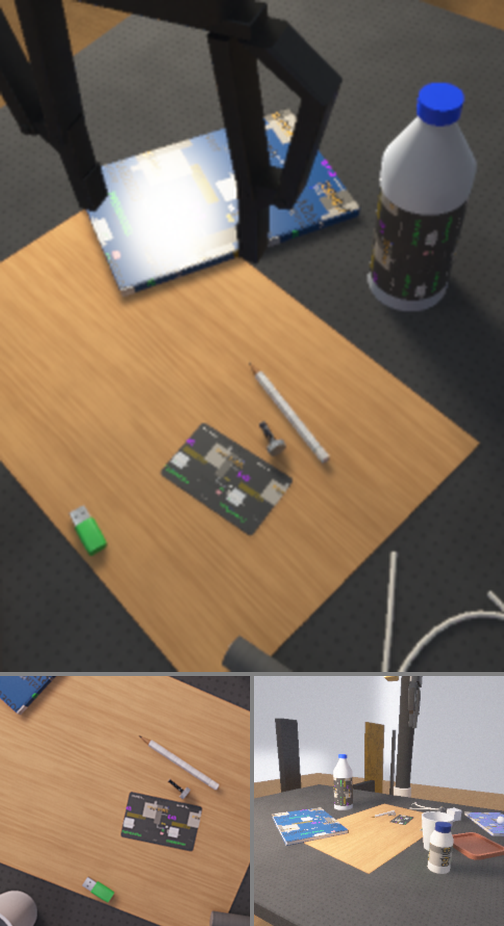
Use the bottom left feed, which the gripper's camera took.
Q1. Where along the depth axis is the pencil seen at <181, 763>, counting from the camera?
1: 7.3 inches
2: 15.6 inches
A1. 2: 15.6 inches

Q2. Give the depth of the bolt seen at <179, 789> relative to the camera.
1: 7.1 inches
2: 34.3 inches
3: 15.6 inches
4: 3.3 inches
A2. 3: 15.6 inches

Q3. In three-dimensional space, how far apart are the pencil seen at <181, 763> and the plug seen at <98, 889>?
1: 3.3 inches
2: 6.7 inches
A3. 2: 6.7 inches

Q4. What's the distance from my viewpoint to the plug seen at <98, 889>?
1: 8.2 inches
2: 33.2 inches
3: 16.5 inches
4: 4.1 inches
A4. 3: 16.5 inches

